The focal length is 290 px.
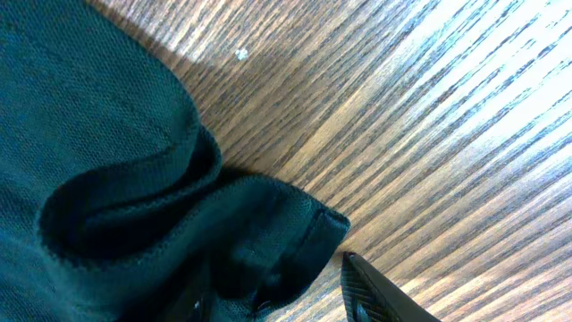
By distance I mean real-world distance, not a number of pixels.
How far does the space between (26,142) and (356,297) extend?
10.3 centimetres

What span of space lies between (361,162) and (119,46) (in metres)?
0.067

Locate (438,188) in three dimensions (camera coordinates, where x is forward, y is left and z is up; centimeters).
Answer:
(8.2, -4.4, -0.8)

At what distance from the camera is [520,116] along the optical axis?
7.2 centimetres

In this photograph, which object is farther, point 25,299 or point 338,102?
point 25,299

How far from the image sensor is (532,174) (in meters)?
0.079

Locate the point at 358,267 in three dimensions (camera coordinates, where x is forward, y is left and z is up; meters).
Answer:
(0.080, -0.021, -0.030)

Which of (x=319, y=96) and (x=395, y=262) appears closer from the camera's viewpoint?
(x=319, y=96)

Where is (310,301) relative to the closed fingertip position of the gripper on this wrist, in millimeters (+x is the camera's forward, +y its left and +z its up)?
(9, -10, -16)

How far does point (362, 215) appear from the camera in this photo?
8.7 cm

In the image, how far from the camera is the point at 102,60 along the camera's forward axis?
0.228 ft

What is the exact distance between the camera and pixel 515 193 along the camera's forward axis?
0.266ft

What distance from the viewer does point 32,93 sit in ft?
0.244

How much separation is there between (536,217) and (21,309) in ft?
0.599

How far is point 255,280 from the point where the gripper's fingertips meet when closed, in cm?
1.0

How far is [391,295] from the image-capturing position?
0.065 metres

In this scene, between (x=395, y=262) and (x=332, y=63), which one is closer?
(x=332, y=63)

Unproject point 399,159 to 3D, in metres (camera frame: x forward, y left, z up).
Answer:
(0.079, -0.031, 0.000)

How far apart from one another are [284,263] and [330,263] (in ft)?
0.050

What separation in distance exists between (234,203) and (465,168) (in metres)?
0.064

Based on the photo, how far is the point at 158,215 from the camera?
0.076 metres

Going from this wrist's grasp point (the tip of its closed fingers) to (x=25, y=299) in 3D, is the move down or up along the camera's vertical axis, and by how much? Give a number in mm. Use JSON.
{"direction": "down", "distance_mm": 18}

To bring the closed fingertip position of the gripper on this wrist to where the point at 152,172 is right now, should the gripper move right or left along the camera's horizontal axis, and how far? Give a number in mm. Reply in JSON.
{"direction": "left", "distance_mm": 32}

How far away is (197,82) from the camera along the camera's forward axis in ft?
0.238
